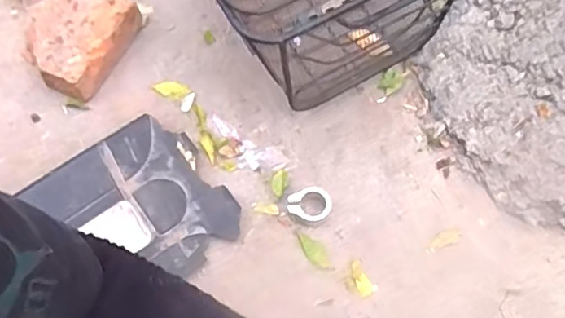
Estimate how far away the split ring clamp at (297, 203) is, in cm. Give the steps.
Endpoints: (286, 204), (332, 204)
Physical size ≈ 5.6 cm
Apparent size = 332 − 286 = 46 px
Focal length ≈ 590 px
Depth = focal length × physical size ÷ apparent size = 590 × 5.6 ÷ 46 = 71.8 cm
